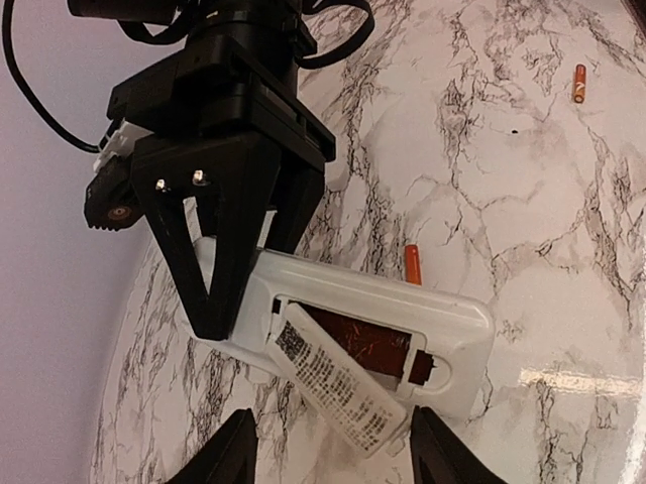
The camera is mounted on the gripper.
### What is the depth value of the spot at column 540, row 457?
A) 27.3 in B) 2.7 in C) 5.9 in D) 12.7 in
C

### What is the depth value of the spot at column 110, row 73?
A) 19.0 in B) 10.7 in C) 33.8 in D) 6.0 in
A

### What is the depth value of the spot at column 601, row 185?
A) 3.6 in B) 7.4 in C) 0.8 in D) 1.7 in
B

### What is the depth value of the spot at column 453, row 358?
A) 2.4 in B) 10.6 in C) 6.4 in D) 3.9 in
D

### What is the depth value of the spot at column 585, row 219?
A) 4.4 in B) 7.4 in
B

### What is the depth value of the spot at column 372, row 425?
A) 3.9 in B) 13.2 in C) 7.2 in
A

